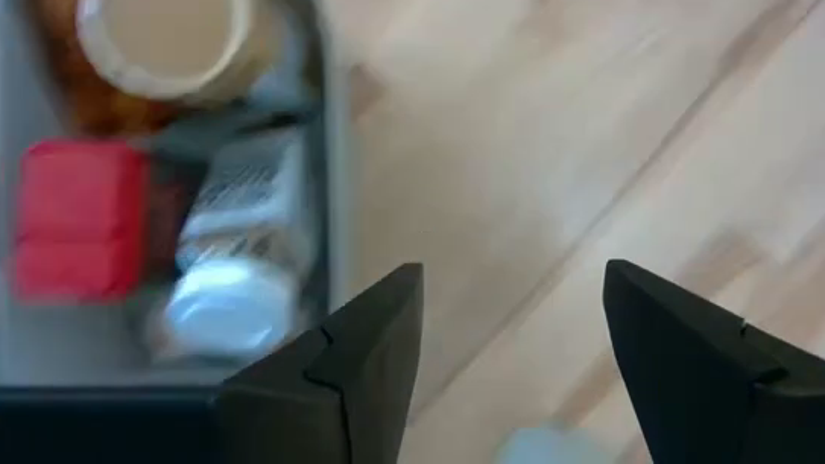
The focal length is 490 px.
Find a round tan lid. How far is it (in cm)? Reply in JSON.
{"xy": [160, 14], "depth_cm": 16.9}
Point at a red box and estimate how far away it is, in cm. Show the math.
Position in the image: (79, 215)
Opposite edges: (82, 140), (82, 300)
Size in the image = 300 - 140 = 160 px
Real size ≈ 6.6 cm
Distance = focal length · real size / size in the image = 490 · 6.6 / 160 = 20.2 cm
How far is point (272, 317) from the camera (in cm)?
19.0
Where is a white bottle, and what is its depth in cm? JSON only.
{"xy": [227, 301], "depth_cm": 18.3}
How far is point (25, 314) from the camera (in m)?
0.211
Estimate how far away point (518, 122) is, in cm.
28.9
